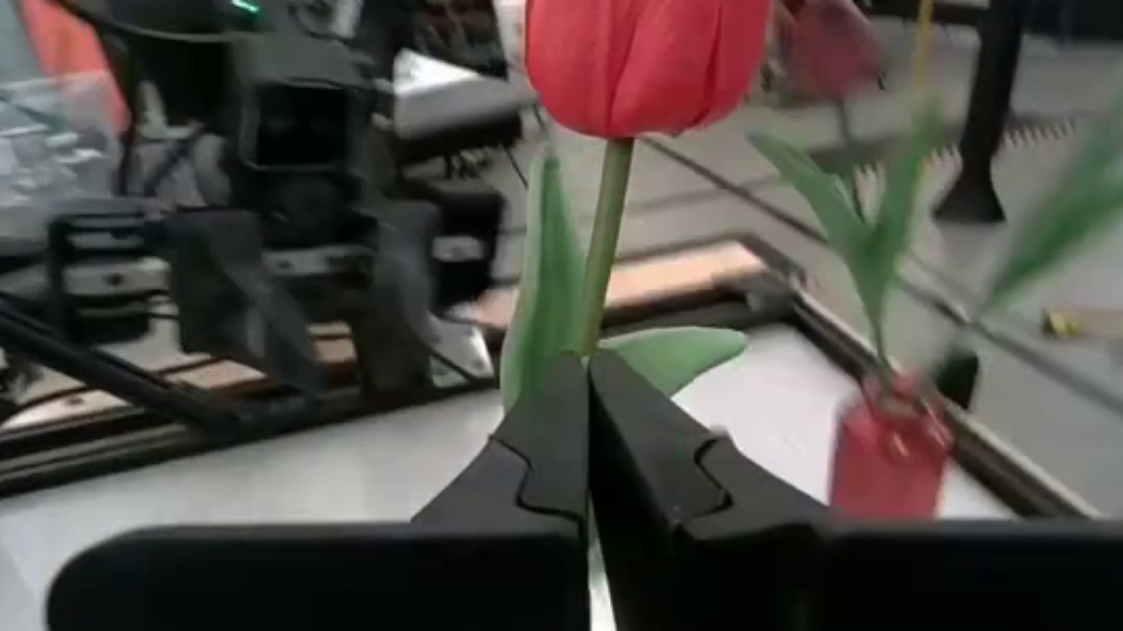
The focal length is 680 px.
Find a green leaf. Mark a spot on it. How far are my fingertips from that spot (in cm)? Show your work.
Where the fingertips would meet: pixel (584, 383), depth ≈ 10.9 cm
Green leaf: pixel (540, 334), depth ≈ 12.7 cm
Ahead = object depth − fingertip depth = 12.7 − 10.9 = 1.8 cm
Right of the fingertips ≈ -0.6 cm
Down from the fingertips ≈ -0.6 cm
Total distance = √(ahead² + right² + down²) = √(1.8² + (-0.6)² + (-0.6)²) = 2.0 cm
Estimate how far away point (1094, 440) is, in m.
1.60
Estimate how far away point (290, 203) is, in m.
0.29
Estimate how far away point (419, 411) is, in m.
0.57
